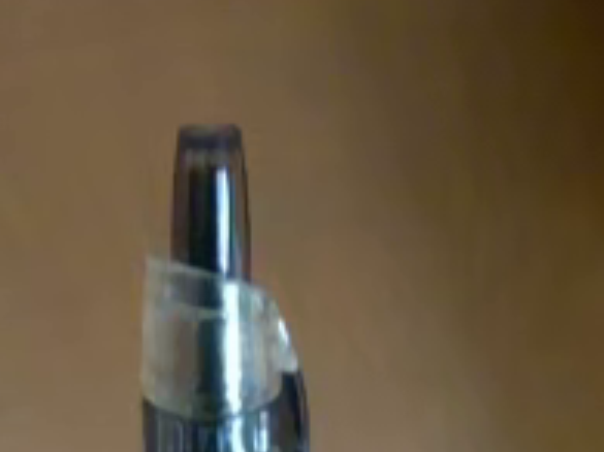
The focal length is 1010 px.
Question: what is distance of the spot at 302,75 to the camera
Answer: Roughly 25.4 centimetres from the viewpoint.

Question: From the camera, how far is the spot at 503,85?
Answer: Somewhere near 25.7 centimetres.

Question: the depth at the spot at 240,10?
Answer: It's 25.2 centimetres away.

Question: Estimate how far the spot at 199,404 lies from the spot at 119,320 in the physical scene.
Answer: Around 17.5 centimetres.

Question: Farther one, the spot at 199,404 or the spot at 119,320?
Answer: It's the spot at 119,320.

